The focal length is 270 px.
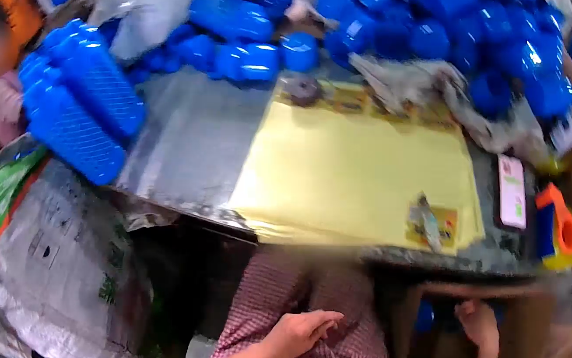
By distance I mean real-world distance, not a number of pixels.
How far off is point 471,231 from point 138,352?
1.15 m

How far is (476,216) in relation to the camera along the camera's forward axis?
419mm

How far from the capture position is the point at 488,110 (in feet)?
1.55

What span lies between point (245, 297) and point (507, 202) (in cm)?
58.1

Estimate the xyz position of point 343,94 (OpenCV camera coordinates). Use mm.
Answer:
(131, -194, 585)

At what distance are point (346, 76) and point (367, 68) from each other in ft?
0.40

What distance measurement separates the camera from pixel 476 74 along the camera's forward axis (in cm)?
46.8

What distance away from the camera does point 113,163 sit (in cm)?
60.2

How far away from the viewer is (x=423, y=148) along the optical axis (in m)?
0.50

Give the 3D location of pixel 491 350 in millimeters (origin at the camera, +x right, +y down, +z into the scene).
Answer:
(352, 307, 294)

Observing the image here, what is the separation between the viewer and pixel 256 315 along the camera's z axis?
1.593 feet

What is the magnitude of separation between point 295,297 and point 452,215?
0.35 m

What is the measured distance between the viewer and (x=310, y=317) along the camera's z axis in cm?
38.2

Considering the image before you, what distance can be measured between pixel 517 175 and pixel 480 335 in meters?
0.35

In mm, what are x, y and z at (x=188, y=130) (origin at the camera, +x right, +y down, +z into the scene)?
(-227, -111, 590)

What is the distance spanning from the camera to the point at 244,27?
23.96 inches

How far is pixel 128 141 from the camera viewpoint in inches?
24.77

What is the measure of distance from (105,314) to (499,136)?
3.630 feet
